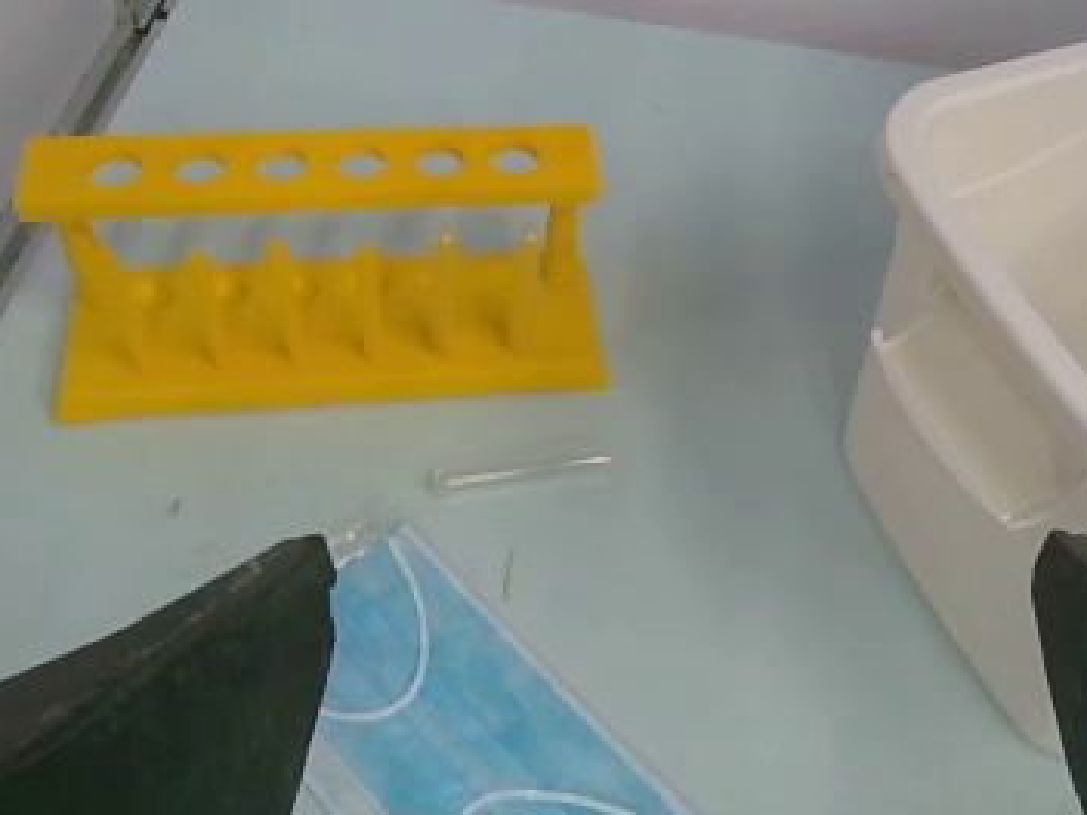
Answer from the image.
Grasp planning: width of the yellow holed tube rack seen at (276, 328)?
114 mm
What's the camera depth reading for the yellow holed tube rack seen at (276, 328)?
537 mm
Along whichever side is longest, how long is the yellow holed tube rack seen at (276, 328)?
217 mm
